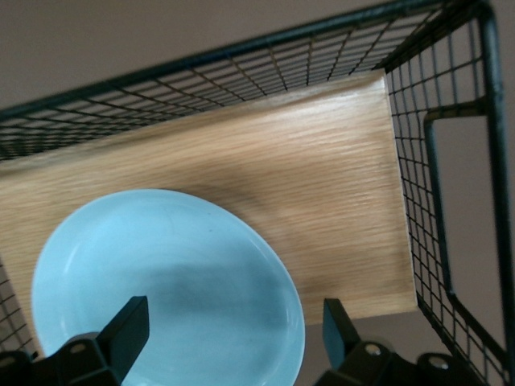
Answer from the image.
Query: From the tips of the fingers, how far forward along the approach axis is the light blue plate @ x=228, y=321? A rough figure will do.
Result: ~4 cm
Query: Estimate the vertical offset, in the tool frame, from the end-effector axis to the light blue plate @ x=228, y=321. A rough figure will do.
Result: Down by 3 cm
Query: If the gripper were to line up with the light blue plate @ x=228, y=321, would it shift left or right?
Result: Left
